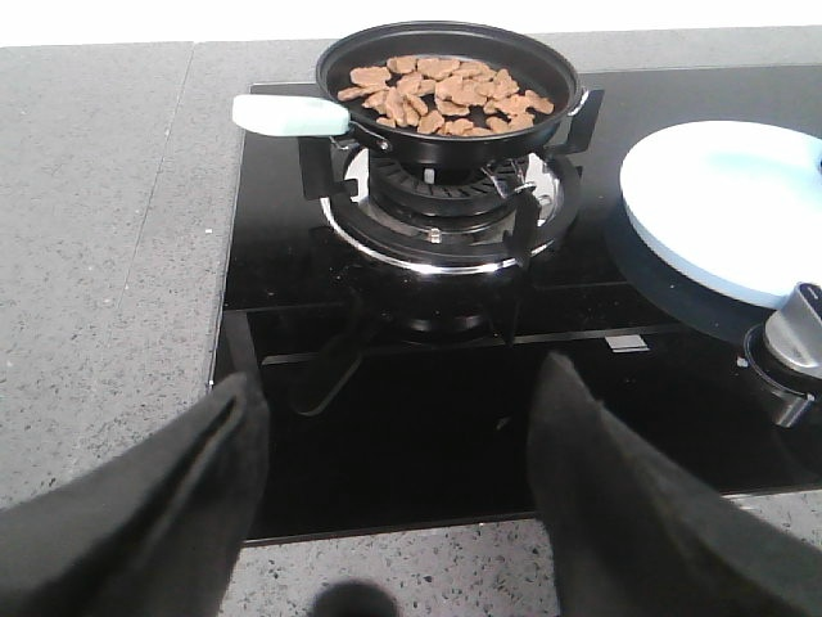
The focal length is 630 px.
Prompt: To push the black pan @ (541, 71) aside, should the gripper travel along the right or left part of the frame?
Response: right

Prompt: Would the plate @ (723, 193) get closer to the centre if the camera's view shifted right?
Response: yes

